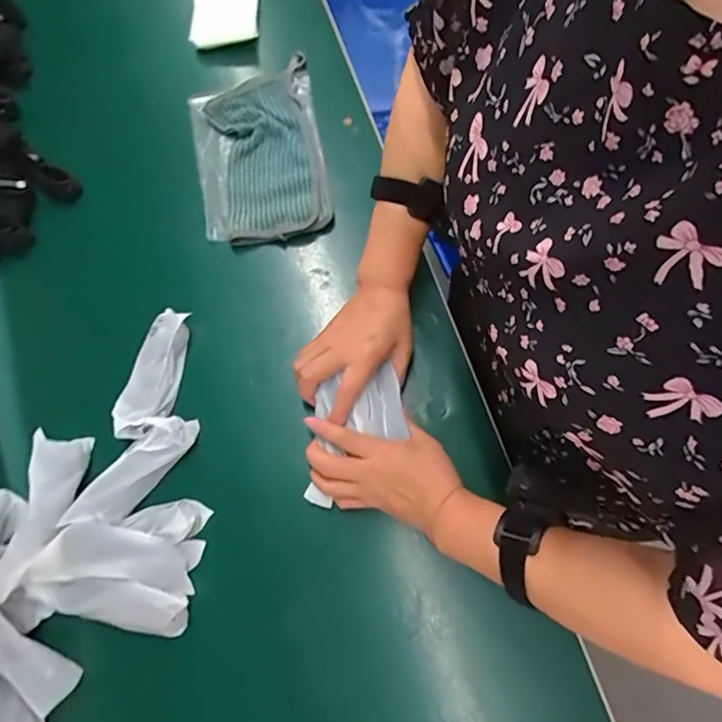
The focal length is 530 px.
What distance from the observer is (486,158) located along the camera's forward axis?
0.284 metres

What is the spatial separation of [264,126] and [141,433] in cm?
37.7

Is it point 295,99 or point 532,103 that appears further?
point 295,99

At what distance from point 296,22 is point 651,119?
62.0cm

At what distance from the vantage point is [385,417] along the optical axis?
50.0 cm

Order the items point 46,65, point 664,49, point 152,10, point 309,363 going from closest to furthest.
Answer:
1. point 664,49
2. point 309,363
3. point 46,65
4. point 152,10

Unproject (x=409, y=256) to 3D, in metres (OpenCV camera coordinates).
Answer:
(0.045, -0.099, 0.499)

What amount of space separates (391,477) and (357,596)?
303 mm

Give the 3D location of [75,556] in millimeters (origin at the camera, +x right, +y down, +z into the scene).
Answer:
(-259, 178, 473)

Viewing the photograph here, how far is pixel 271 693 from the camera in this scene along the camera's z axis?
0.629 metres

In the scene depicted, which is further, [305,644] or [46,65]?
[46,65]

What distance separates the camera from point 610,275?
8.53 inches

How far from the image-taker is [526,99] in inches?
9.76

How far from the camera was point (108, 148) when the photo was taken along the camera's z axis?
1.010 m

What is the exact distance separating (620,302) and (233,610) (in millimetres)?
589

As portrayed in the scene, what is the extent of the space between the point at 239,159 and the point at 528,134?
448 millimetres

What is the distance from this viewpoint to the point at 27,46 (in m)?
0.685

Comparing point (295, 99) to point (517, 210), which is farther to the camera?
point (295, 99)

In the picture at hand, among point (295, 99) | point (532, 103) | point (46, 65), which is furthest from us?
point (46, 65)

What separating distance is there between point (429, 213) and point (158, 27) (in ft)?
3.376

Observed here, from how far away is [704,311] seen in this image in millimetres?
191

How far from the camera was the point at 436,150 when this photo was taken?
46.1 cm

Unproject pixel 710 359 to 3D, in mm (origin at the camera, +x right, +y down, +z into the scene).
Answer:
(131, 0, 199)
